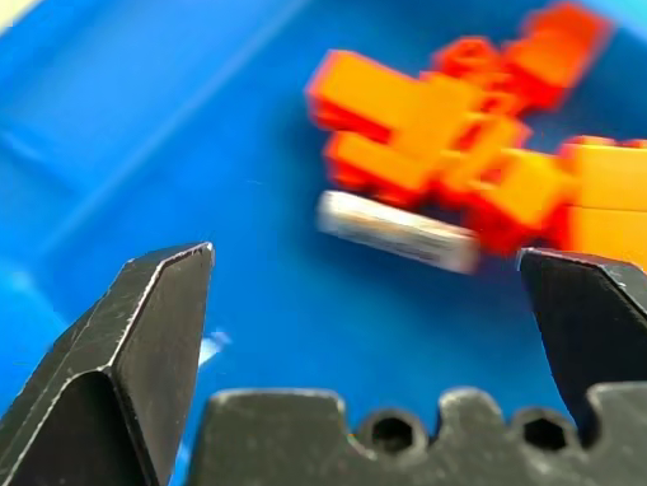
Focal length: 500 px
Interpolating halfway from the battery at 359,219 toward the small orange block at 514,209, is the new point to the left or right of where you started?
right

Going by the picture, should the small orange block at 514,209 be shifted right or left to make it more off-centre?
right

